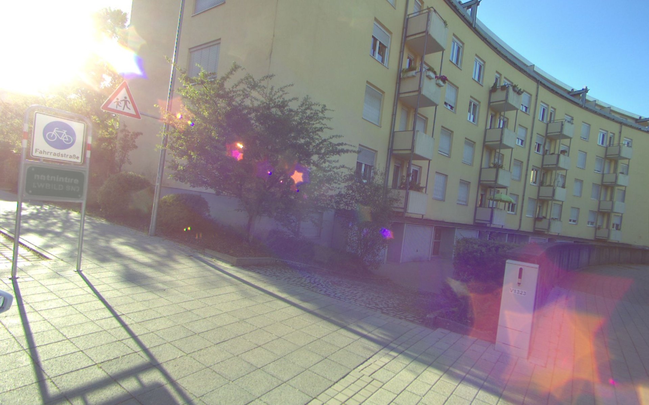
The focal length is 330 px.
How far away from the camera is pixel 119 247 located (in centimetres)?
679

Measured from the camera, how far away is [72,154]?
4807mm

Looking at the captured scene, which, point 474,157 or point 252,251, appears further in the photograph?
point 474,157

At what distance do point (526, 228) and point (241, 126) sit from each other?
97.1ft

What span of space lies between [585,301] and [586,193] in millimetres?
34759

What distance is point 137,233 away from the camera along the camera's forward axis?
8.77 m

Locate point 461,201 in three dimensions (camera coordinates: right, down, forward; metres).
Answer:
(9.49, -0.64, 23.34)

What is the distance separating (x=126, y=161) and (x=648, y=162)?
168 feet

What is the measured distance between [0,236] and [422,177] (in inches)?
700

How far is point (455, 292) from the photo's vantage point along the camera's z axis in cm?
1177

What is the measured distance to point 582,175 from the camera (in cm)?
3363

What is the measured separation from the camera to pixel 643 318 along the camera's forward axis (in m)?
6.10

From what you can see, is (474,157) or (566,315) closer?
(566,315)

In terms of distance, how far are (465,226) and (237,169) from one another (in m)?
19.9

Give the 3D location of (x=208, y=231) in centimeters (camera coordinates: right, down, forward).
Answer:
(-326, 53, 929)

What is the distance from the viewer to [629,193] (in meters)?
37.0

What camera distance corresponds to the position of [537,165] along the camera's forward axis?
2966 cm

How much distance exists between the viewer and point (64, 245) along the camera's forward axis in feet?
21.9

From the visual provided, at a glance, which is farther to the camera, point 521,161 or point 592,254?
point 521,161

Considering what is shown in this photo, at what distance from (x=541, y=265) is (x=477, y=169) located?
2175cm

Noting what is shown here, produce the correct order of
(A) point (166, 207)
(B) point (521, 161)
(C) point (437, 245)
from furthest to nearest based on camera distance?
1. (B) point (521, 161)
2. (C) point (437, 245)
3. (A) point (166, 207)

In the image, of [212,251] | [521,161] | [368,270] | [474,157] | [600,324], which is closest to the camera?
[600,324]

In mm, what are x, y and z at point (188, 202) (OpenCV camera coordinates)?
(-3660, -229, 8878)
